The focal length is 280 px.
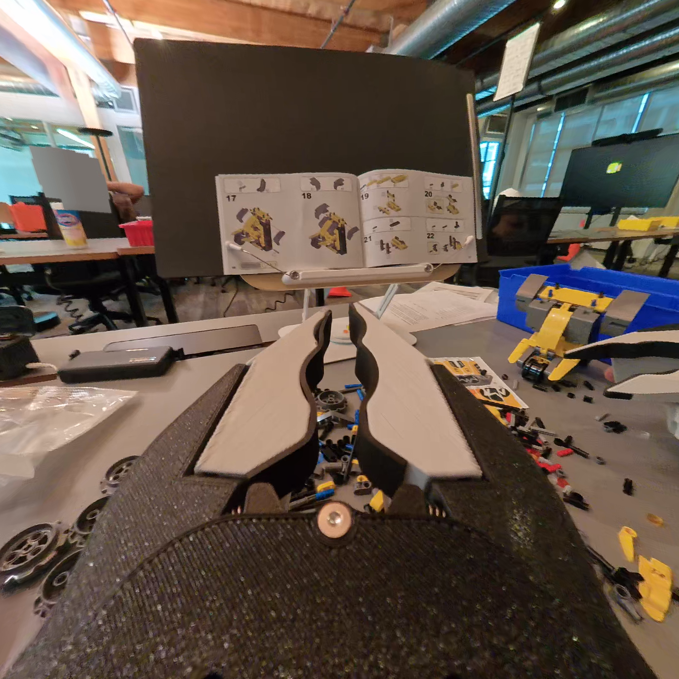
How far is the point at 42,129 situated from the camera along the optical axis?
4.171 m

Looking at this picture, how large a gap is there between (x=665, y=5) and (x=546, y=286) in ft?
17.661

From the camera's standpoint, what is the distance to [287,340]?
10.8 centimetres

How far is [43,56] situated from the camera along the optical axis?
3.514m

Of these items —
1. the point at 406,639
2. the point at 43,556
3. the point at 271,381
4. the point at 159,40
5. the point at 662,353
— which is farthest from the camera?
the point at 159,40

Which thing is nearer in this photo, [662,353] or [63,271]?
[662,353]

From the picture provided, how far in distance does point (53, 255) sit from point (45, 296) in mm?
2775

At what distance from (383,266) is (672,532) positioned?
0.360 m

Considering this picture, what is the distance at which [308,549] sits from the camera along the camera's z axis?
48 mm

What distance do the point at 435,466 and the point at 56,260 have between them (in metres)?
1.781

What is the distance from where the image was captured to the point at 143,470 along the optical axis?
6.4 cm

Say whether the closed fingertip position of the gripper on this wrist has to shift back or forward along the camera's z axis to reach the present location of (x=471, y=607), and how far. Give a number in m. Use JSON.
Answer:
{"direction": "back", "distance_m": 0.111}

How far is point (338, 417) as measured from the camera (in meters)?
0.307

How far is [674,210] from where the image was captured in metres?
4.710

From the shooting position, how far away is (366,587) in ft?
0.144

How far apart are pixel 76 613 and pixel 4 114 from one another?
670.9 centimetres

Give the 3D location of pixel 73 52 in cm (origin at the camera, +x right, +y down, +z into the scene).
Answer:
(-318.6, -344.4, 341.5)

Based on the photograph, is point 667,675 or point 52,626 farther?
point 667,675

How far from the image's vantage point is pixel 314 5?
3.759 metres

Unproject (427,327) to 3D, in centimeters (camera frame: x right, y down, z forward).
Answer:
(17.6, -2.4, 56.8)

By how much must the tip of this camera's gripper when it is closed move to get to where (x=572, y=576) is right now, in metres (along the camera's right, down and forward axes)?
(0.039, 0.055, -0.104)

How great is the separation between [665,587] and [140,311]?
2204mm

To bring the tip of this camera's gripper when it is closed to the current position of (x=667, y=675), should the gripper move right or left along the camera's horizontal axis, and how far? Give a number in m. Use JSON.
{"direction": "right", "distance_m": 0.171}

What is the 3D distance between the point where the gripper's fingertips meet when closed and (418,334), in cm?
41.9

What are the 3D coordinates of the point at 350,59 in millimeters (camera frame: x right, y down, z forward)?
(14, -372, 379)

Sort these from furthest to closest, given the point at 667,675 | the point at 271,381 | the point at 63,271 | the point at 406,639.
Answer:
the point at 63,271 > the point at 667,675 > the point at 271,381 > the point at 406,639

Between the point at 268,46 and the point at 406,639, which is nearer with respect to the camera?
the point at 406,639
